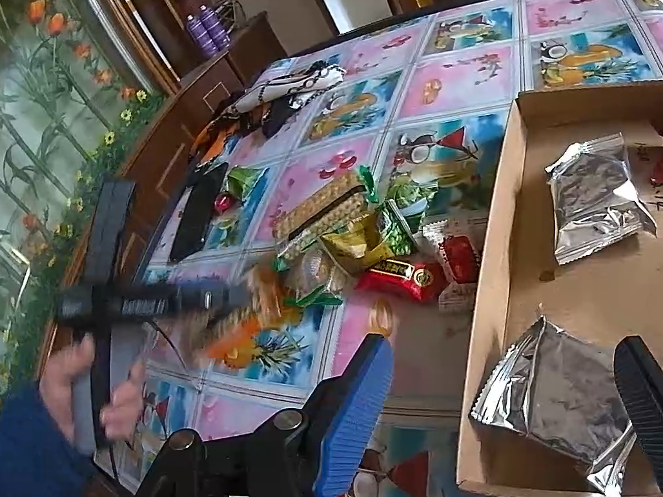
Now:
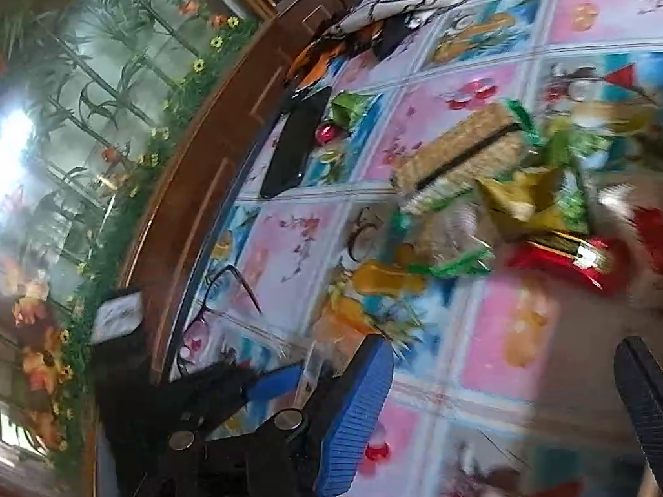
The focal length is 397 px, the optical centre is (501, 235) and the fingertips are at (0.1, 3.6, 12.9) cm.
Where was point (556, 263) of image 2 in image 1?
[391, 285]
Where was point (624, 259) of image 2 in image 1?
[439, 276]
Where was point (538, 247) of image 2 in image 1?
[379, 273]
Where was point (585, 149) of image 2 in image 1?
[414, 198]
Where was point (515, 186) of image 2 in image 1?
[350, 233]
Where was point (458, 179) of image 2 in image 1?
[317, 230]
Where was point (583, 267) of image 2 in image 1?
[410, 285]
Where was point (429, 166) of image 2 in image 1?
[298, 221]
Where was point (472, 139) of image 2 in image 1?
[329, 199]
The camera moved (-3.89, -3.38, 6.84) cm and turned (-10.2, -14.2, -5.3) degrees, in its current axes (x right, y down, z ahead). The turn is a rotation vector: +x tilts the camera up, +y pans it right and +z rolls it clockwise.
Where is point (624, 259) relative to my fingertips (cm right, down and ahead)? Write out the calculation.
Match in image 1: (439, 276)
Lens distortion: small
With the camera's turn undone = (439, 276) rotated by (10.2, 14.2, 5.3) degrees = (538, 204)
Disparity in x = 538 − 624 = -86 px
Pixels from centre = 538 − 501 = 37 px
Depth = (focal length × move right − pixels from centre × move ahead) / disparity = (397 × (-3.89) − 37 × 6.84) / (-86) = (-1544.33 − 253.08) / (-86) = -1797.41 / (-86) = 20.9 cm
Right of the camera ≈ 6.7 cm
Down from the camera ≈ 1.3 cm
From the fingertips = (right, down, depth) − fingertips = (6.7, 1.3, 20.9) − (0.1, 3.6, 12.9) = (6.6, -2.3, 8.0) cm
Between the fingers? no
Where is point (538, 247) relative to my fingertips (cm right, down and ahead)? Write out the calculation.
Match in image 1: (379, 273)
Lens distortion: too large to triangulate
Estimated depth ≈ 22.0 cm
Right of the camera = (x − centre x) × depth / focal length = (538 − 501) × 22.0 / 397 = 2.1 cm
Down from the camera = (y − centre y) × depth / focal length = (247 − 235) × 22.0 / 397 = 0.7 cm
From the fingertips = (right, down, depth) − fingertips = (2.1, 0.7, 22.0) − (0.1, 3.6, 12.9) = (2.0, -2.9, 9.1) cm
Between the fingers? no
